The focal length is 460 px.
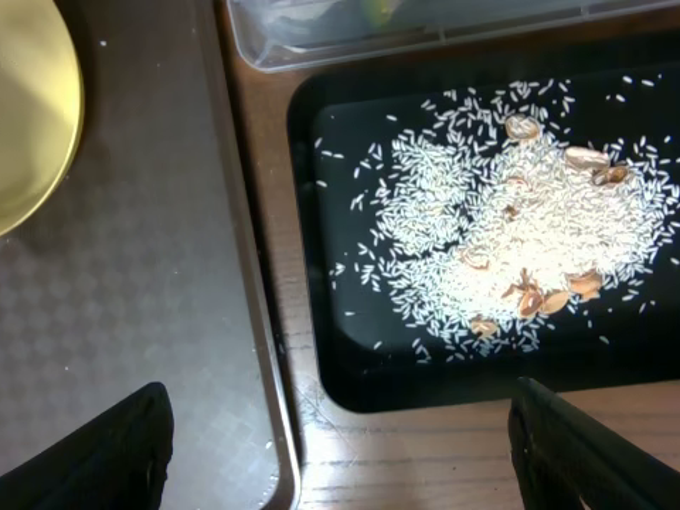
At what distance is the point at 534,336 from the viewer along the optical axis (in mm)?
290

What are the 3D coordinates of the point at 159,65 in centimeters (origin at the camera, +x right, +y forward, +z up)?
(-10.8, 27.2, 11.4)

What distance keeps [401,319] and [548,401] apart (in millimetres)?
209

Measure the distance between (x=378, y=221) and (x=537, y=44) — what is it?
0.14 m

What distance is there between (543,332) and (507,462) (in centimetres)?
9.1

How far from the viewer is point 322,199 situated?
28.2 cm

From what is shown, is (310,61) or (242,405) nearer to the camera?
(310,61)

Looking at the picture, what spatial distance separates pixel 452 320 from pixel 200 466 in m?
0.19

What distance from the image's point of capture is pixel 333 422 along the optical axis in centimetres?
30.1

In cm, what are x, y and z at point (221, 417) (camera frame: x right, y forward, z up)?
(-7.7, 29.8, -10.6)

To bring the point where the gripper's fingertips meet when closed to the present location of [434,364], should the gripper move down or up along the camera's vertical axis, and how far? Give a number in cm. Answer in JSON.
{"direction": "down", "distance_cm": 3.5}

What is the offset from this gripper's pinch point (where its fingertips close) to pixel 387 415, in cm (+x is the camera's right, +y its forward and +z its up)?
(3.3, 20.6, -7.1)

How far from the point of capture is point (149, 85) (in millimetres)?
273

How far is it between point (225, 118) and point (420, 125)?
0.383ft

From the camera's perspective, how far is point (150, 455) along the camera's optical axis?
0.08 metres

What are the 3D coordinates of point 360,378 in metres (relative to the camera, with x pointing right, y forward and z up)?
(0.013, 0.293, -0.079)

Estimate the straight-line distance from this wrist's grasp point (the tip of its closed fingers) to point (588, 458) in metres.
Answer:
0.05

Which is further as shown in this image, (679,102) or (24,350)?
(24,350)

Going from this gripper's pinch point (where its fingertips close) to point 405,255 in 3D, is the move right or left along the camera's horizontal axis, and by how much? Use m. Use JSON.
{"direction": "right", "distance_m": 0.043}

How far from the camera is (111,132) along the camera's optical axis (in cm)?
27.7

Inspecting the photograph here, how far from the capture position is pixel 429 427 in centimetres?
30.1

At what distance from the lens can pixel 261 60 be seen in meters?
0.27

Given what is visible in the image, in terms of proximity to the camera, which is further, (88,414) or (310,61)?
(88,414)

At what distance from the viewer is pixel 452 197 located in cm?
28.0

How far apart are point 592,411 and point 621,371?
3.9cm
